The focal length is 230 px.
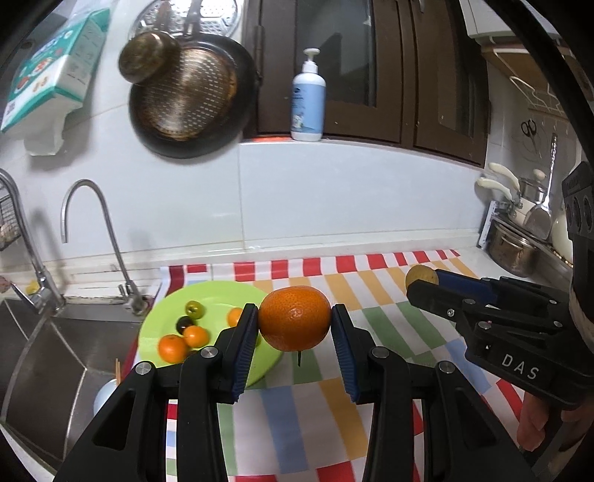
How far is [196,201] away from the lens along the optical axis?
0.383 m

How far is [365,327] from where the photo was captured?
0.326 meters

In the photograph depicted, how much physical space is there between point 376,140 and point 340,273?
316 mm

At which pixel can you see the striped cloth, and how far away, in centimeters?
(282, 419), 20.0 centimeters

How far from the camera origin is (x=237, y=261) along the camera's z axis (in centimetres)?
43.9

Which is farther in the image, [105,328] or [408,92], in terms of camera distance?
[408,92]

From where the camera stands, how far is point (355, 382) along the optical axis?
6.9cm

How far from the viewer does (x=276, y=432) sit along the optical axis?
0.607 ft

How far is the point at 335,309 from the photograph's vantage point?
0.114 metres

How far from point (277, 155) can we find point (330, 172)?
10.4 centimetres

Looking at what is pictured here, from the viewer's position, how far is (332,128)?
0.428 meters

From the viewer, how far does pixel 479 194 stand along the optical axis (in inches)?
19.99

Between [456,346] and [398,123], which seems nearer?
[456,346]

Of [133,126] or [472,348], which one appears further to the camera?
[133,126]

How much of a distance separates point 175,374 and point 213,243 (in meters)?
0.386

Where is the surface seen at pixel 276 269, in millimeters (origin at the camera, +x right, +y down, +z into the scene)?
(-35, 35, 447)

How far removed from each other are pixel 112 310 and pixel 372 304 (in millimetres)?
502

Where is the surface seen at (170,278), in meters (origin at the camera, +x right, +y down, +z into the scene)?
(-0.248, 0.053, 0.409)
